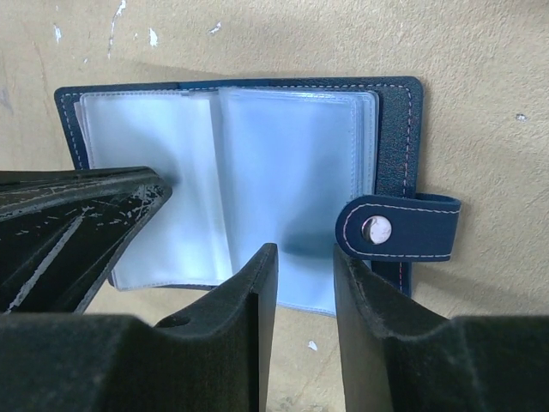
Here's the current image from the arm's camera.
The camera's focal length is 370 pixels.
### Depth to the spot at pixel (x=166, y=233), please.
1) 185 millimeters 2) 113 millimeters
1) 185 millimeters

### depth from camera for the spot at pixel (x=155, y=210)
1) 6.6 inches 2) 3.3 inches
1) 6.6 inches

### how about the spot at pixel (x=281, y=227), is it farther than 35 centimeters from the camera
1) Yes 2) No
2) No

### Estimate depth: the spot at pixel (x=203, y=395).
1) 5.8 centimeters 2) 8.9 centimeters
1) 5.8 centimeters

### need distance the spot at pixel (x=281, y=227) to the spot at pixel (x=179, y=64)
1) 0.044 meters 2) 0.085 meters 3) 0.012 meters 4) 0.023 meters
2) 0.085 meters

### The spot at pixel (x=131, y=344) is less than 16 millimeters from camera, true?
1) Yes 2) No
2) No

